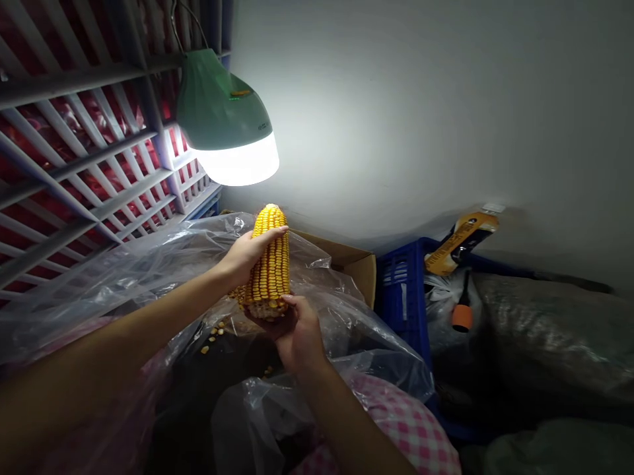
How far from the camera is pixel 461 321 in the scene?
44.7 cm

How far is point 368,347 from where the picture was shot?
0.472m

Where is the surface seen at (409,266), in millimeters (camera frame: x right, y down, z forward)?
(219, 94, 537)

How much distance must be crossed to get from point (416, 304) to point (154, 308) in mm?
457

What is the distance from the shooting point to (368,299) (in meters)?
0.538

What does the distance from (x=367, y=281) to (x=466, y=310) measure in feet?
0.680

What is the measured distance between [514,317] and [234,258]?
1.898 feet

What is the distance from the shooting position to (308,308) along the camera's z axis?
23.2cm

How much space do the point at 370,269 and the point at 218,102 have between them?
55.5 cm

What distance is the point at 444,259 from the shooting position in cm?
50.3

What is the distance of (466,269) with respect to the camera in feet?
1.948

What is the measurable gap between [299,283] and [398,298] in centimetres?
23.7

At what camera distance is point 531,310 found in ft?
1.564

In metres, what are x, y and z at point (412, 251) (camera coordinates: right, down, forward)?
(0.236, 0.047, 0.565)

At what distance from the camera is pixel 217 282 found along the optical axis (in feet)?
0.708

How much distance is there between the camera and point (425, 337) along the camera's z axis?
1.312 ft

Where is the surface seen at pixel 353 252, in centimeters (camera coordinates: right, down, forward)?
(10.3, 5.9, 62.7)

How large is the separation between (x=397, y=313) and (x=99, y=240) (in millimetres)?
561
